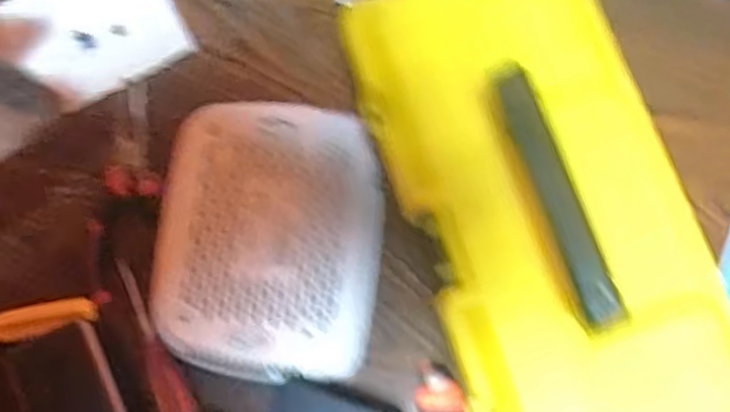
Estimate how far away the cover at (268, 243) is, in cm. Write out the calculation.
Opposite edges: (268, 101), (268, 382)
Real span ≈ 18.0 cm
Span in the image = 382 - 101 = 281 px
Focal length ≈ 740 px
Depth = focal length * real span / span in the image = 740 * 18.0 / 281 = 47.4 cm
